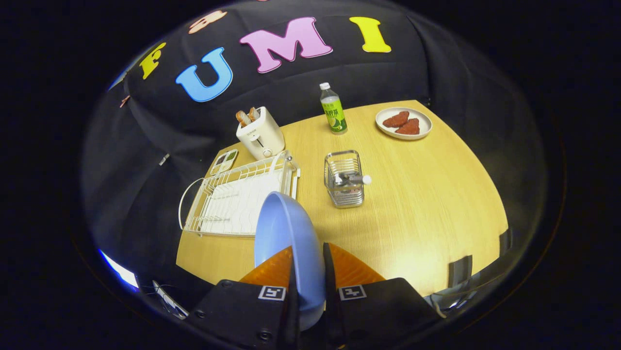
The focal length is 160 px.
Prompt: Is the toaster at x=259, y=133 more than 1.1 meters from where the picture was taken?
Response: no

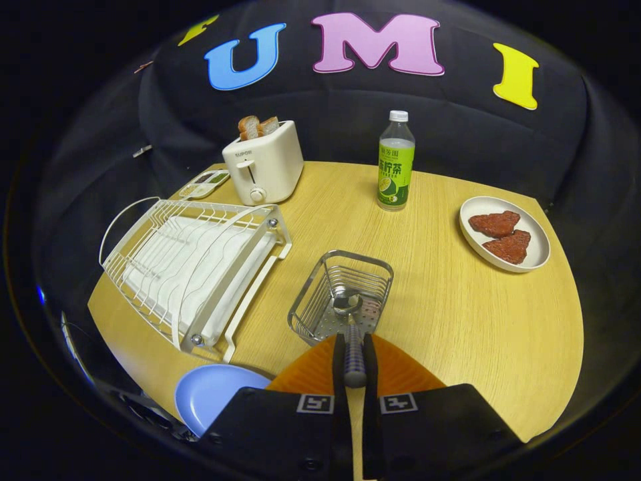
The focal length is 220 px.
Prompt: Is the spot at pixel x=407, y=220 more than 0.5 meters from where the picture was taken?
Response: no

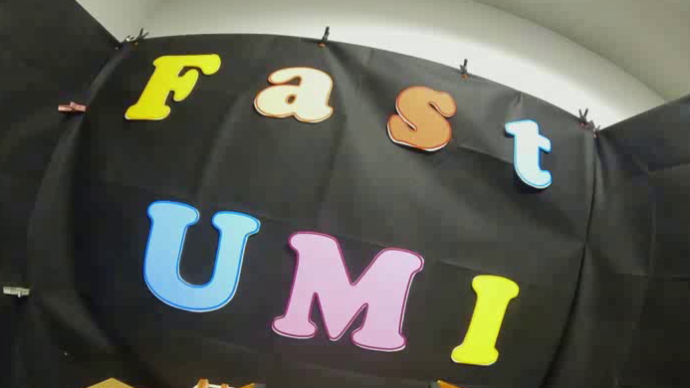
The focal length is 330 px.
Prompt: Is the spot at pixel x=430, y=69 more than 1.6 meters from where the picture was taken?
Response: no

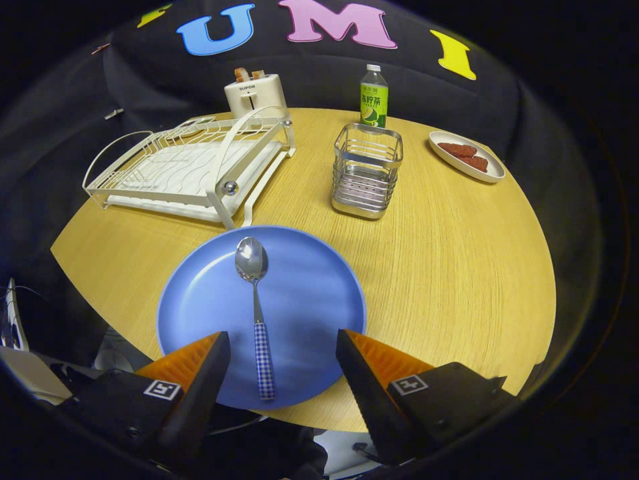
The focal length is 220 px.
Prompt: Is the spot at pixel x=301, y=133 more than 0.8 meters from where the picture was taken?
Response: no

